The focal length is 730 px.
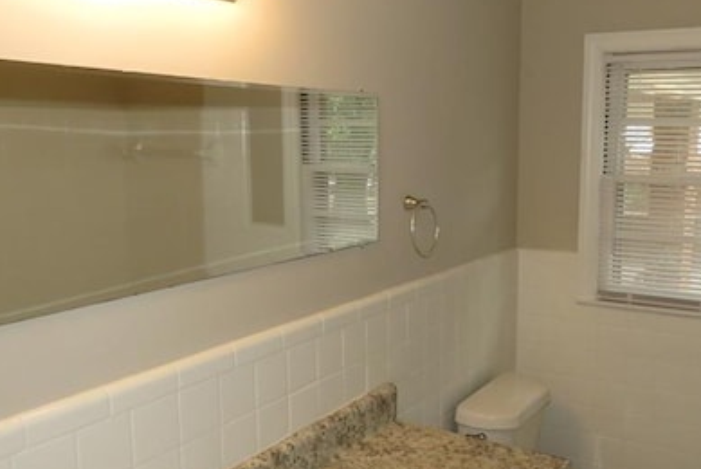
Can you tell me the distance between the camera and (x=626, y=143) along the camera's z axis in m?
2.73

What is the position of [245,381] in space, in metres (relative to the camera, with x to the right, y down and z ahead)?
(-0.23, 0.32, 1.64)

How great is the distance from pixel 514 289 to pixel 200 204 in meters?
1.69

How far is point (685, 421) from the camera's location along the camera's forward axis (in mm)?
2677

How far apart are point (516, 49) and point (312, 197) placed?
1389 millimetres

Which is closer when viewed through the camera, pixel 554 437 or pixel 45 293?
pixel 45 293

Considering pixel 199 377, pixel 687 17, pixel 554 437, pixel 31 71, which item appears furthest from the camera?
pixel 554 437

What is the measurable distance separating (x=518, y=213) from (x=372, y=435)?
4.28ft

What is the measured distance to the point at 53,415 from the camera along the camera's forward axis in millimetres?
1257

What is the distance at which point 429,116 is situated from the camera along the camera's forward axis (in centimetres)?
228

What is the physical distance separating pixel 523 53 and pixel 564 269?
88cm

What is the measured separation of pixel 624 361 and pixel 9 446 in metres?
2.27

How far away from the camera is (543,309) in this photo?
116 inches

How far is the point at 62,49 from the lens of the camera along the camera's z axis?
124cm

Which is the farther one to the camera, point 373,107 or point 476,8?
point 476,8

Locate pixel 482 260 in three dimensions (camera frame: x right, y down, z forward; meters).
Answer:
(0.49, 0.10, 2.68)

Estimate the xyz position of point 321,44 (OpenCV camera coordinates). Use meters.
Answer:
(-0.07, -0.46, 1.80)

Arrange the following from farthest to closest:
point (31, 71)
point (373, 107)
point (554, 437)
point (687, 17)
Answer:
point (554, 437) > point (687, 17) > point (373, 107) > point (31, 71)

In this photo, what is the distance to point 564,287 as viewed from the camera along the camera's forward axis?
2.89m

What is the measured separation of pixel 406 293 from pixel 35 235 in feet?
3.79

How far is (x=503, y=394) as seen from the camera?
8.54 feet

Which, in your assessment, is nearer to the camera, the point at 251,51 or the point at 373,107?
the point at 251,51

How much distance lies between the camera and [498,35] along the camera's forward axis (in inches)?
106
